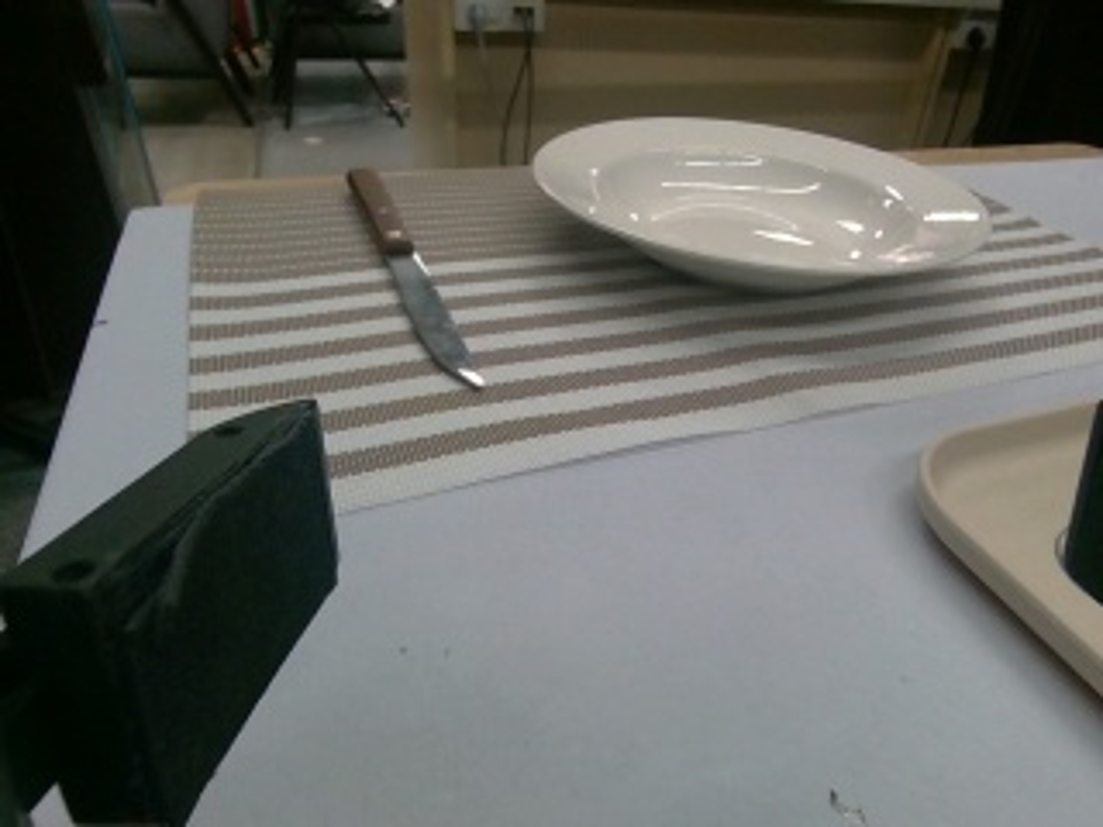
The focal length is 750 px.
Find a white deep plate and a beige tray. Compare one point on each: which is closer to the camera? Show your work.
White deep plate: pixel (760, 194), depth ≈ 40.5 cm
Beige tray: pixel (1008, 484), depth ≈ 22.7 cm
Depths: 22.7 < 40.5
Closer: beige tray
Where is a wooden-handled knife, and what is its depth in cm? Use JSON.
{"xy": [415, 280], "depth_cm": 30.3}
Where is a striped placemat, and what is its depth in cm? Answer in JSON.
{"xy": [632, 356], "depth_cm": 27.5}
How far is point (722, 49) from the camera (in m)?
1.611
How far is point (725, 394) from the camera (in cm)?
26.0
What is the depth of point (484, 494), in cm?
21.0
